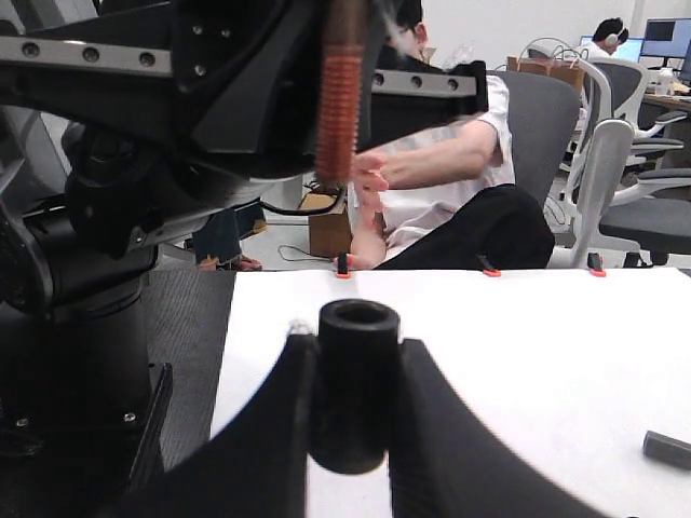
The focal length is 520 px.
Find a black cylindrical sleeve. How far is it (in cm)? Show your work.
Pixel: (353, 389)
Edge pixels: (345, 473), (364, 301)
Size in the image = √((364 − 345)² + (473 − 301)²) = 173 px
True size ≈ 3.5 cm
Distance from the camera = focal length × true size / size in the image = 520 × 3.5 / 173 = 10.5 cm
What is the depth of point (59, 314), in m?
0.33
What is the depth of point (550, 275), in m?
0.69
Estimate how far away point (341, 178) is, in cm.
11.4
